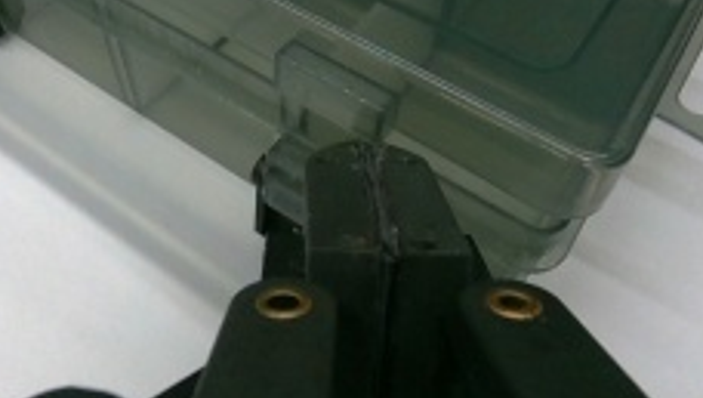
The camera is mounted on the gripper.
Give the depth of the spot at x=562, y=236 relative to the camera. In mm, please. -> approximately 99 mm
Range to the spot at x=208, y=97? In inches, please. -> approximately 5.2 in
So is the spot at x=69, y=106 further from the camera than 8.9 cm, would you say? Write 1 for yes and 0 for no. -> 1
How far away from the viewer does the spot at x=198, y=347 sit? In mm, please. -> approximately 133 mm
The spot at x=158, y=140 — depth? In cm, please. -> approximately 15.8 cm
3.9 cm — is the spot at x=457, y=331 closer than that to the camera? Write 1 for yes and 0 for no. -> 0
